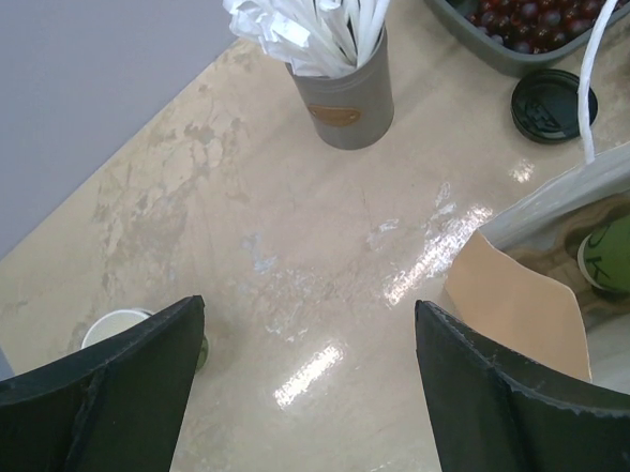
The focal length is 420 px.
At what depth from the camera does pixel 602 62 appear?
48.3cm

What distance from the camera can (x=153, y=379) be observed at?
0.105 m

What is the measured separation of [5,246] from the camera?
1.982ft

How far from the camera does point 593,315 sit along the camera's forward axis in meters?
0.394

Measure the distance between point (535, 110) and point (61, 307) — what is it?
65.5 cm

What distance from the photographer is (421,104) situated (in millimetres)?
523

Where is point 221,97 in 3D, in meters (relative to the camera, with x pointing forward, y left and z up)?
(0.592, 0.132, 0.195)

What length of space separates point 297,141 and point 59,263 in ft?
1.220

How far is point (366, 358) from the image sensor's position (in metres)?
0.469

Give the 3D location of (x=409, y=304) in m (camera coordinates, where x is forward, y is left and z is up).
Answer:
(0.472, -0.108, -0.078)

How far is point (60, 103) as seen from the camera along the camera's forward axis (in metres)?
0.509

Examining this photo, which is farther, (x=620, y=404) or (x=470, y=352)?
(x=470, y=352)

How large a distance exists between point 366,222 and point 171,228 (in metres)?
0.259

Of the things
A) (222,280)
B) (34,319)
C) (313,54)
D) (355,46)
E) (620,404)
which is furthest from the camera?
(34,319)

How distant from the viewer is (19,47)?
44.1 cm

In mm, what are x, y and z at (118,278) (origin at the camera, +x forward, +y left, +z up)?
(563, 261, -57)

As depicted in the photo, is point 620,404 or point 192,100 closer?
point 620,404

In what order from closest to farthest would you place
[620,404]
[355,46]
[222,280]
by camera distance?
[620,404], [355,46], [222,280]

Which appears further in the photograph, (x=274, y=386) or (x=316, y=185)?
(x=316, y=185)

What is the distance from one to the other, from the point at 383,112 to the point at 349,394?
1.059ft

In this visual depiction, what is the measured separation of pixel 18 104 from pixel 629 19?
0.723 metres

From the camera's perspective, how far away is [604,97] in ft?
1.552

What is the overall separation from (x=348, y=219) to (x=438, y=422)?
1.325 feet
